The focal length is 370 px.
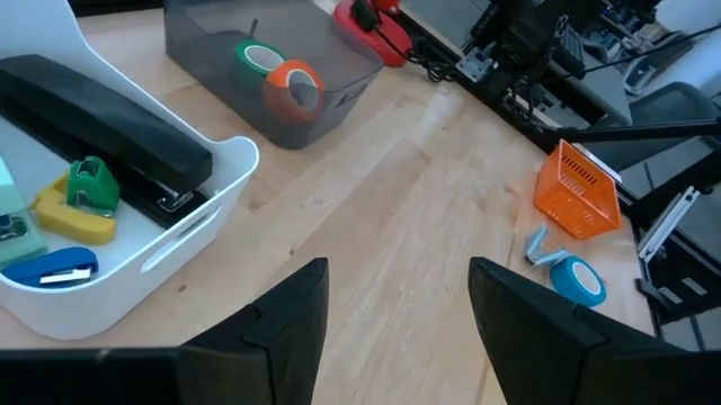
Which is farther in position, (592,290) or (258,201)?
(592,290)

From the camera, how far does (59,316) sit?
0.159 metres

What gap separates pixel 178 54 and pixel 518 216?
0.445m

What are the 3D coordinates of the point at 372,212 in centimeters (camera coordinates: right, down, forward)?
(0.9, 0.6, 36.4)

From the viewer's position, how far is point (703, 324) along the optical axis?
237.7 centimetres

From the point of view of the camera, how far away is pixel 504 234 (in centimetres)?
45.0

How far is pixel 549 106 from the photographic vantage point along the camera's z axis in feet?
2.875

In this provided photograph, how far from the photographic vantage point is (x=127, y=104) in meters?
0.235

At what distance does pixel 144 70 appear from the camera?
337 millimetres

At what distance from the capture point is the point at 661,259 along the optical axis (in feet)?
2.264

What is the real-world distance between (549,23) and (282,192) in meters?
0.539

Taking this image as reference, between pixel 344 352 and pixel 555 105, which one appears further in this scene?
pixel 555 105

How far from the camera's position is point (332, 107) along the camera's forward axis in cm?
34.7

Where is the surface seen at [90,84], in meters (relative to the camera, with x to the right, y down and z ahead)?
(-0.177, -0.079, 0.234)

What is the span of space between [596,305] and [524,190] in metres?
0.190

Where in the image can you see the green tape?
[258,59]

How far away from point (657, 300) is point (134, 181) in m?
0.660

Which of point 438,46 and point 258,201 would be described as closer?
point 258,201
